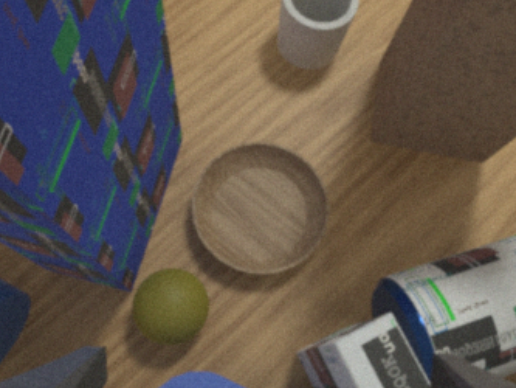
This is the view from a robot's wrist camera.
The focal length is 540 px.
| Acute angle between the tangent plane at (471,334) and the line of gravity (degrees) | 79 |
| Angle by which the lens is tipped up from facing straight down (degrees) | 19 |
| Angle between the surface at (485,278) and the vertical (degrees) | 61 |
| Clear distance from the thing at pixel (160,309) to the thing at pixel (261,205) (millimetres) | 15 |
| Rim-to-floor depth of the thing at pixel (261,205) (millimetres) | 15 |
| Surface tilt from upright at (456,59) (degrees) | 0 |
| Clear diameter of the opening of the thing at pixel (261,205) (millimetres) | 75 |
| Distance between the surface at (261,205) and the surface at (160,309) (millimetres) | 91 |
